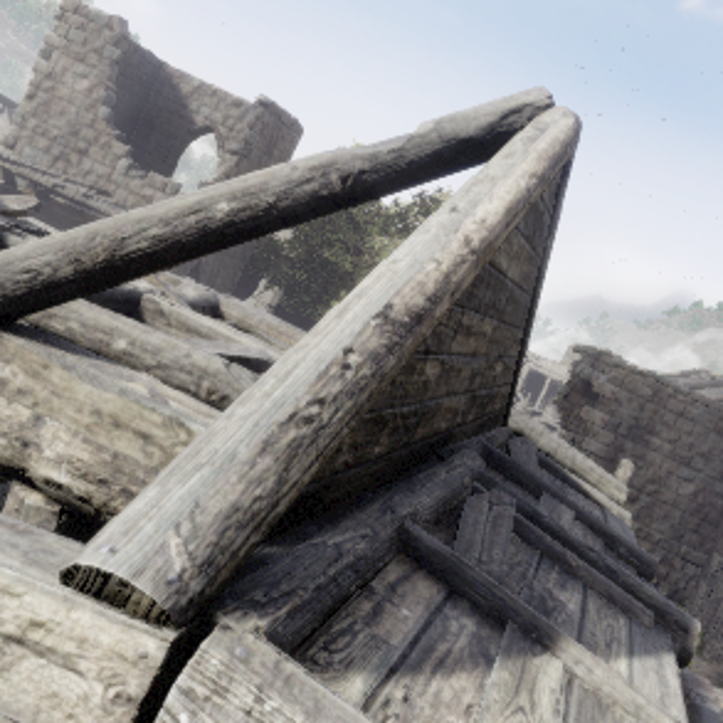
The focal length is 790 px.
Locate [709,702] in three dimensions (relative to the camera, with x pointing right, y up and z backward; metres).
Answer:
(5.89, -5.77, -12.59)

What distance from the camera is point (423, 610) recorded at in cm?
412

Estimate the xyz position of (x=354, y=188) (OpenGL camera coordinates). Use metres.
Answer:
(-0.01, 1.31, -6.08)

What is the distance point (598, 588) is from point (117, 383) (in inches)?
154

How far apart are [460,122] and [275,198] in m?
1.57

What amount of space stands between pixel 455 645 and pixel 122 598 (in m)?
1.88

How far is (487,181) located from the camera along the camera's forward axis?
5.06 meters

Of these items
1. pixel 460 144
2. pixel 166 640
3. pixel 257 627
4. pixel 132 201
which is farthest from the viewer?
pixel 132 201

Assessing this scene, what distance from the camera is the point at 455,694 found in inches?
139

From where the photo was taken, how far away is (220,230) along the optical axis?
5.93 metres

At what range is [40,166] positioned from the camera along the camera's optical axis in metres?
25.8

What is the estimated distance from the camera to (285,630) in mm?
2976

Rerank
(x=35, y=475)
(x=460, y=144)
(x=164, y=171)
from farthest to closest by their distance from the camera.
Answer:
1. (x=164, y=171)
2. (x=460, y=144)
3. (x=35, y=475)

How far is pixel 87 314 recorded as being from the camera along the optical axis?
7583 millimetres

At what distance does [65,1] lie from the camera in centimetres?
2534

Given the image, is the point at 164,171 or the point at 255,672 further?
the point at 164,171

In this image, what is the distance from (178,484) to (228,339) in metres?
6.81

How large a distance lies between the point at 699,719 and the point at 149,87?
27.7m

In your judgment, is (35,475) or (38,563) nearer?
(38,563)

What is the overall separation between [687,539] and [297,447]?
70.5 feet

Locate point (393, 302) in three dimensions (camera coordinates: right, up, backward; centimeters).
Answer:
(18, 29, -392)

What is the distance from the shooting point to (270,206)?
5.96m
